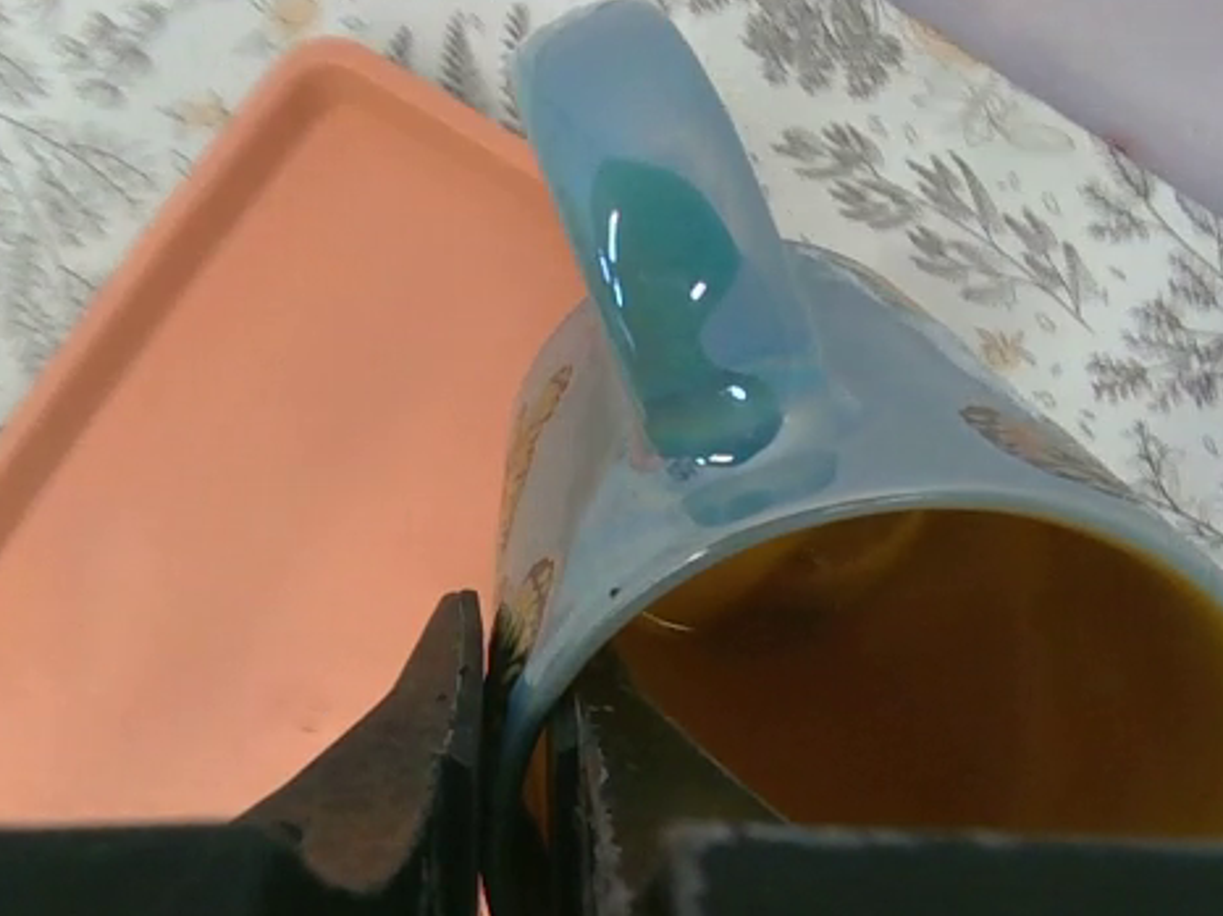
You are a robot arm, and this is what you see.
Operator: To get the mug at (883, 589) over to the handle at (628, 124), would it have to go right or left in the image?
Robot: Left.
Operator: To get the handle at (628, 124) over to the mug at (883, 589), would it have to move closer to the camera or farther from the camera?
Robot: Farther.
Operator: Hey, quick question: would the handle at (628, 124) be too wide for the gripper if the fingers open to 4.6 cm?
Robot: No.
Operator: Looking from the mug at (883, 589) in the image, is the handle at (628, 124) up or down?
Robot: Up.
